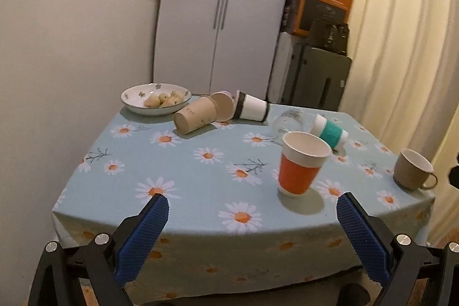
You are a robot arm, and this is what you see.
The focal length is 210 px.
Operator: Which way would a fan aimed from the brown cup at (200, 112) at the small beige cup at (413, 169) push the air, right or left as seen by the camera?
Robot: Right.
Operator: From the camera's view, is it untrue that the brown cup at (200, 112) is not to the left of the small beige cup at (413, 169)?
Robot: Yes.
